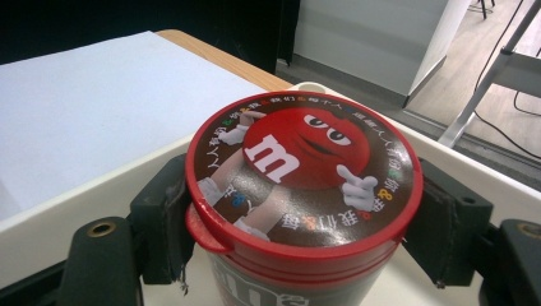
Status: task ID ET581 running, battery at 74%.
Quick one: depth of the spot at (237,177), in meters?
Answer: Approx. 0.060 meters.
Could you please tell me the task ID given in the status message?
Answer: ET581
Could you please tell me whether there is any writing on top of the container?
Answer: Yes, there is
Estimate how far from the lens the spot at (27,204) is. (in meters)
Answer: Approx. 0.186 meters.
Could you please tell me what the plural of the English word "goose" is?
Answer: Geese
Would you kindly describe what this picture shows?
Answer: A black gripper is around a round M&M's container with a red-rimmed lid showing a red cartoon character, inside a white tray with a white sheet and a gray floor behind it.
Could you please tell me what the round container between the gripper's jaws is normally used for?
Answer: Holding candy
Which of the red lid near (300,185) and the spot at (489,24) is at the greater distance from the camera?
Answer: The spot at (489,24).
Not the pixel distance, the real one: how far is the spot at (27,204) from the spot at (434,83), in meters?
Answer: Approx. 1.999 meters.
